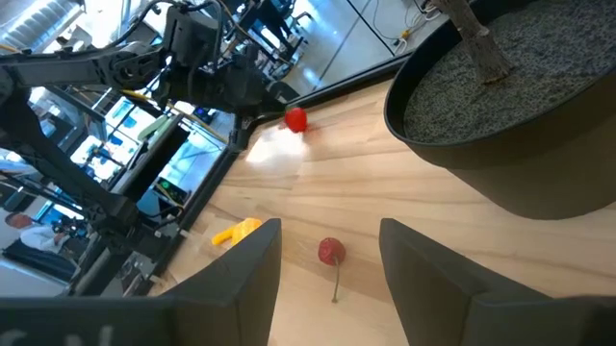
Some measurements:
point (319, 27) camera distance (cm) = 454
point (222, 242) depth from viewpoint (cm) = 51
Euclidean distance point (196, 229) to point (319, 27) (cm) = 451
